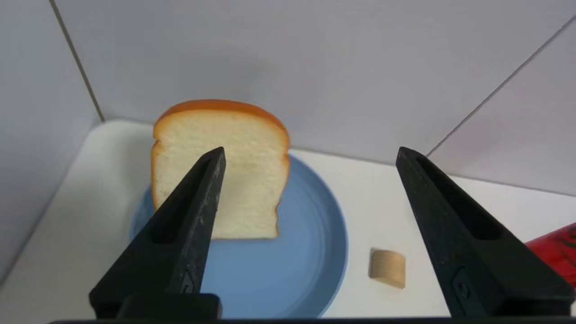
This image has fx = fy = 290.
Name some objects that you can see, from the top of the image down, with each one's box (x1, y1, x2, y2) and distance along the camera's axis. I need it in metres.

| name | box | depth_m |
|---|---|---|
| bread slice | [152, 100, 290, 239] | 0.218 |
| blue plate | [129, 157, 347, 319] | 0.282 |
| small wooden cylinder | [369, 250, 405, 289] | 0.293 |

